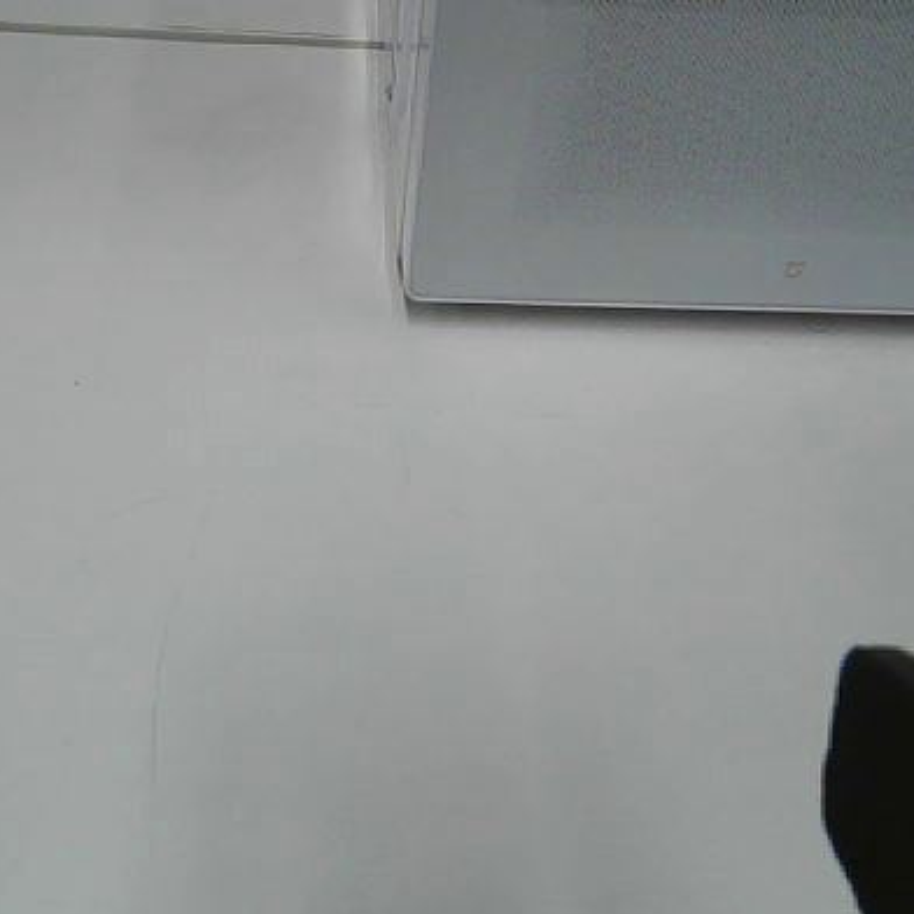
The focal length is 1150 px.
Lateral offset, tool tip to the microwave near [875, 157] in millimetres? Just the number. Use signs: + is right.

207

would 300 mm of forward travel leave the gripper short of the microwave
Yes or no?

yes

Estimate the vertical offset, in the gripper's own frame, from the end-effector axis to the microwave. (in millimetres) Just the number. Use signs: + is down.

-38

